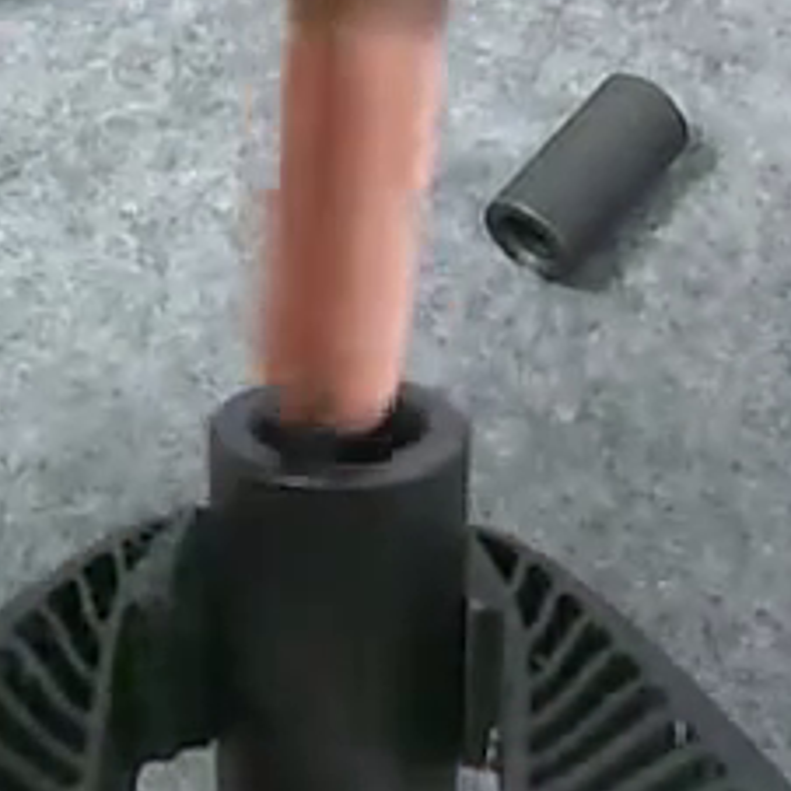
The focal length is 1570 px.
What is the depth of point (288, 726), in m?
0.112
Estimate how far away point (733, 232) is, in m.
0.266
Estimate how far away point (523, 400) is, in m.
0.252
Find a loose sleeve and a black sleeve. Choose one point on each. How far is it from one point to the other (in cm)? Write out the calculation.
Loose sleeve: pixel (593, 173), depth ≈ 25.5 cm
Black sleeve: pixel (330, 687), depth ≈ 11.0 cm
Offset in the image plane ≈ 5.8 cm
Depth offset = 25.5 − 11.0 = 14.5 cm
Total distance = √(offset in the image plane² + depth offset²) = √(5.8² + 14.5²) = 15.6 cm
